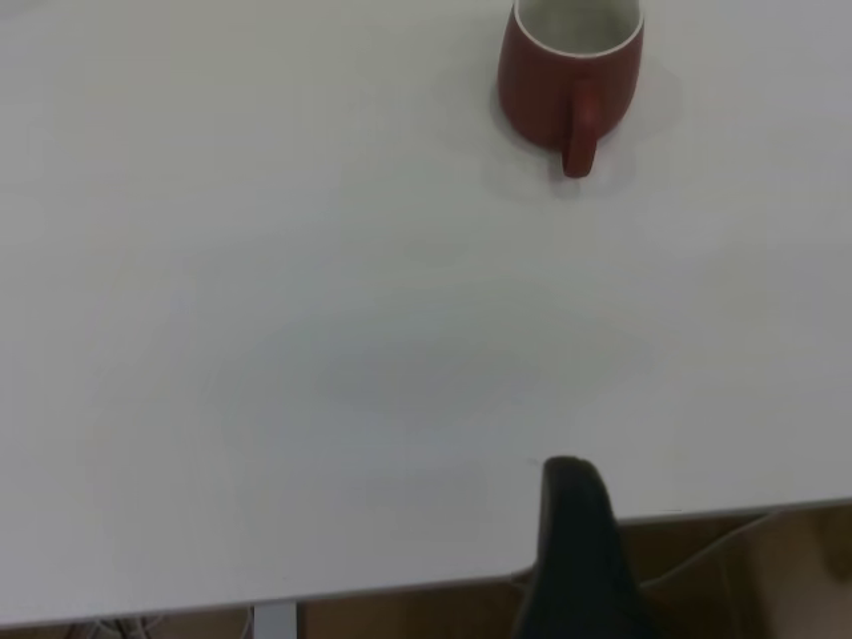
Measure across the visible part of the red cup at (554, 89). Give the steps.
Physical span ≈ 9.2 cm
Endpoints: (498, 89), (635, 89)
Apparent span = 635 - 498 = 137 px
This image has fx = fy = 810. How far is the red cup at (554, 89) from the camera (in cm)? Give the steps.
Distance from the camera = focal length * physical span / apparent span = 810 * 9.2 / 137 = 54.4 cm
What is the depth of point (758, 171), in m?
0.56
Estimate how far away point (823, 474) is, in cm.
47.5
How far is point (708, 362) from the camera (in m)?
0.50
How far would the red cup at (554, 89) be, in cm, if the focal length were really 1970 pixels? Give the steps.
Distance from the camera = focal length * physical span / apparent span = 1970 * 9.2 / 137 = 132.3 cm
